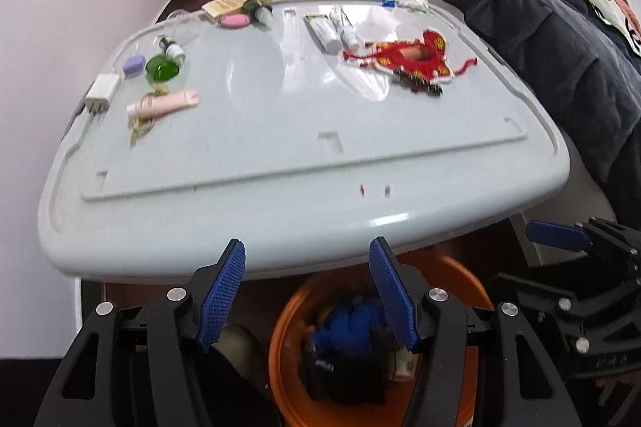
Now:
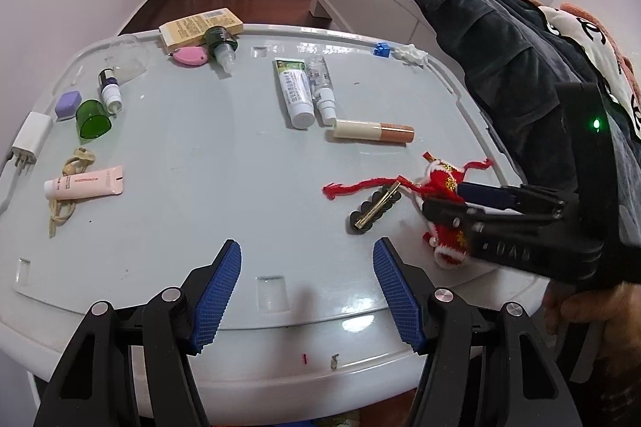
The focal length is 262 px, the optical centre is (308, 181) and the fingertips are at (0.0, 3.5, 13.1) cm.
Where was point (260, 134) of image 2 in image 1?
[302, 58]
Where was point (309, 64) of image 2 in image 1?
[331, 15]
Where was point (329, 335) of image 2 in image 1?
[380, 172]
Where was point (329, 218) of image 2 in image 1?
[363, 98]
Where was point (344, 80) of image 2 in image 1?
[360, 23]
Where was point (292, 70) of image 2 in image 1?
[319, 19]
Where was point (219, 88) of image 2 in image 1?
[264, 37]
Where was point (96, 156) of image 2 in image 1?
[170, 89]
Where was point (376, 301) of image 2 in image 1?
[413, 147]
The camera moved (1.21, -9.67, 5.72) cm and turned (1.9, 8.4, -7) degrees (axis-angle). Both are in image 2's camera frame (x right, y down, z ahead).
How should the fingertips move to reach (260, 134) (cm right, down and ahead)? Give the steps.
Match in image 1: (302, 58)
Lens distortion: too large to triangulate
Estimated depth ≈ 23.4 cm
Right of the camera ≈ -4.4 cm
Down from the camera ≈ -4.3 cm
Offset = (right, down, depth) − fingertips = (-4.4, -4.3, 23.4) − (0.0, 3.5, 13.1) = (-4.4, -7.8, 10.3) cm
Between the fingers? no
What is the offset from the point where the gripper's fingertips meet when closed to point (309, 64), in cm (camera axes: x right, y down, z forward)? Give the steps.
Match in image 1: (331, 15)
Lens distortion: too large to triangulate
Estimated depth ≈ 28.5 cm
Right of the camera ≈ 0.1 cm
Down from the camera ≈ -13.7 cm
Offset = (right, down, depth) − fingertips = (0.1, -13.7, 28.5) − (0.0, 3.5, 13.1) = (0.1, -17.2, 15.4) cm
Between the fingers? no
